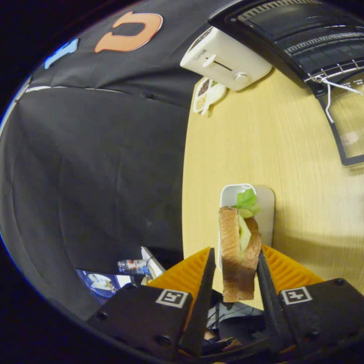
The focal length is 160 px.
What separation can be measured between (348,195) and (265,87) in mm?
288

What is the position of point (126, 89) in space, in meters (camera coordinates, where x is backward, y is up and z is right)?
(-0.617, 0.486, -0.311)

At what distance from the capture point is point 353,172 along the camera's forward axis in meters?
0.10

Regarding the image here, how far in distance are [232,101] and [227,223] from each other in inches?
13.49

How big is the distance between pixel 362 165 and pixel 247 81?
288mm

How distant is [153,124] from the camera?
2.385ft

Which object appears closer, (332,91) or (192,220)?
(332,91)

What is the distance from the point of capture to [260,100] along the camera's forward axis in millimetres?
257

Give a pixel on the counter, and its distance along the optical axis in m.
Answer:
(310,227), 0.132 m

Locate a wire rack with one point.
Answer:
(360, 65)

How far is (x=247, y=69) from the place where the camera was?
0.23 metres

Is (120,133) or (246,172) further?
(120,133)

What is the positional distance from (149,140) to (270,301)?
2.523ft

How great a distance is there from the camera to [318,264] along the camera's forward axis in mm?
105

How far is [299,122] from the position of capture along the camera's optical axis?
17.7 centimetres

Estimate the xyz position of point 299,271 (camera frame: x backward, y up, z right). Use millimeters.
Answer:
(-70, -70, 71)

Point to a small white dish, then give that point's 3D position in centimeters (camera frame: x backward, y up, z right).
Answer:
[208, 95], at (-39.2, 27.5, 5.4)

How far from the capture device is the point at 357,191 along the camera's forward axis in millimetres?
91

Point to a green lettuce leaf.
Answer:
(247, 202)

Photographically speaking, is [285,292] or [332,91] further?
[332,91]

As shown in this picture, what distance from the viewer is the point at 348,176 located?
0.10m

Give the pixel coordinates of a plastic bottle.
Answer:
(133, 265)

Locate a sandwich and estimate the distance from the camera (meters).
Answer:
(238, 252), 0.109 meters
